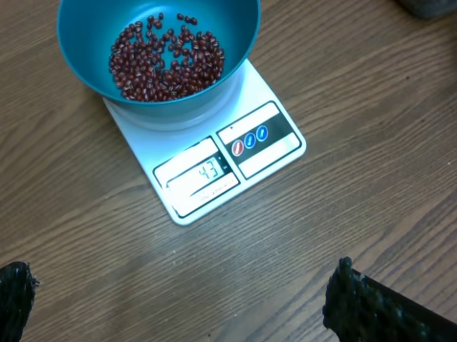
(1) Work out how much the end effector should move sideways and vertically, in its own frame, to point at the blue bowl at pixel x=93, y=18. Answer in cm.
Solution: Left 8.6 cm / up 7.3 cm
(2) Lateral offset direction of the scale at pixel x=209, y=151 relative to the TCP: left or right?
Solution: Right
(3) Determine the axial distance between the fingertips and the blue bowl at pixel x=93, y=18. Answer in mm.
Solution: ~253 mm
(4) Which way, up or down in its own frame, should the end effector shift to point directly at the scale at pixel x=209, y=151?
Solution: Down
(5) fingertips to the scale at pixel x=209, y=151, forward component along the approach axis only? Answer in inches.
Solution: ~8.4 in
